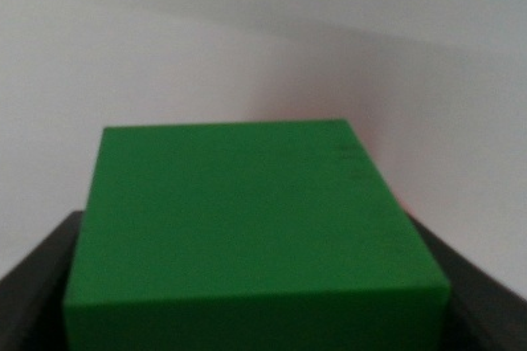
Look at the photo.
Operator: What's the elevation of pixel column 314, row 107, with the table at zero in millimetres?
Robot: 0 mm
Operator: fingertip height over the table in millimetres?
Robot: 78 mm
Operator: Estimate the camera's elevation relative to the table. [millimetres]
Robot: 191 mm
